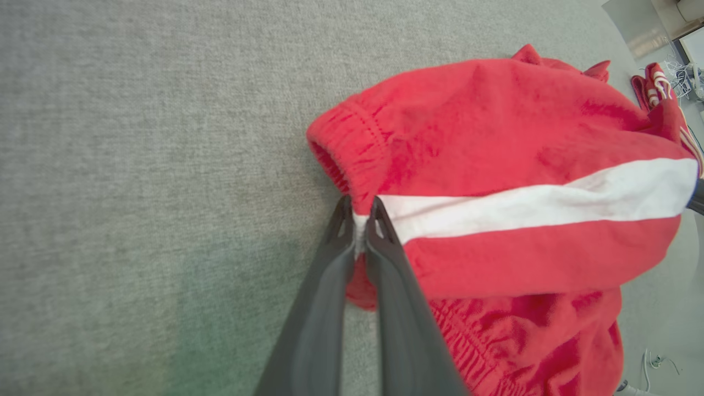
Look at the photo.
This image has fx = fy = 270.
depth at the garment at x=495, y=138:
138 mm.
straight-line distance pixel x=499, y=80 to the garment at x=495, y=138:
29 mm.
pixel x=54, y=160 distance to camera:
76 mm.
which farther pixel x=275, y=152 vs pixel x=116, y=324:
Pixel x=275, y=152.
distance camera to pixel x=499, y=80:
134 mm.
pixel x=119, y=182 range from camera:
82 mm.
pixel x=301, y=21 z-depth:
124 mm.
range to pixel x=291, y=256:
99 mm.
